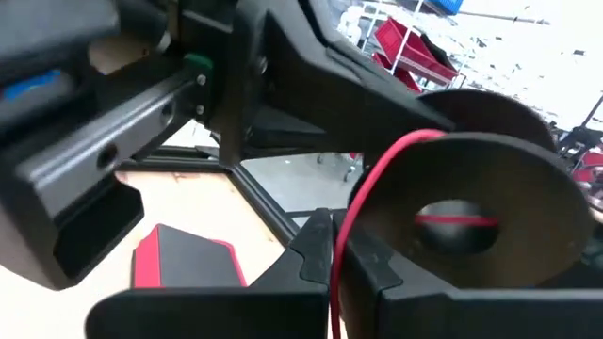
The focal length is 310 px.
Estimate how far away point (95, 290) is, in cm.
28.5
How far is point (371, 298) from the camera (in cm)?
6.4
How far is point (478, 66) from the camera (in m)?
3.696
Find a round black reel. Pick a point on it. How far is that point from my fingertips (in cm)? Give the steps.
Where the fingertips would meet: pixel (332, 223), depth ≈ 10.9 cm
Round black reel: pixel (491, 169), depth ≈ 8.1 cm
Forward = object depth − fingertip depth = 8.1 − 10.9 = -2.8 cm
Right of the fingertips ≈ 4.0 cm
Down from the fingertips ≈ -1.9 cm
Straight-line distance = √(forward² + right² + down²) = √((-2.8)² + 4.0² + (-1.9)²) = 5.2 cm
